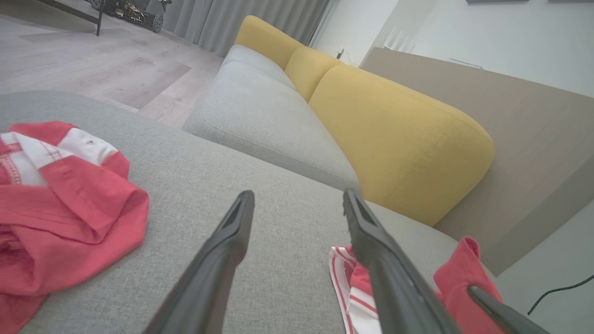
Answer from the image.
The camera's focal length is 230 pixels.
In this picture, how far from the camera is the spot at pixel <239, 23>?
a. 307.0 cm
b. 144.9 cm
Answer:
a
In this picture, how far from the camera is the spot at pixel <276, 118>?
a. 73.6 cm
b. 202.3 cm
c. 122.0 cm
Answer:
a
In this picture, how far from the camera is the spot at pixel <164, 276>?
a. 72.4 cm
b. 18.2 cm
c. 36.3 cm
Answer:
b
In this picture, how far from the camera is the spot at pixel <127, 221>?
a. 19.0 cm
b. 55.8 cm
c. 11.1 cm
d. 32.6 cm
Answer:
a
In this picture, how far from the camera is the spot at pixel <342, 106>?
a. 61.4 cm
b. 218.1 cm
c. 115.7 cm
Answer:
c
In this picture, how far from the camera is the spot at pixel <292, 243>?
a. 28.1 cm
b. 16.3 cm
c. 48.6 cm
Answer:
a
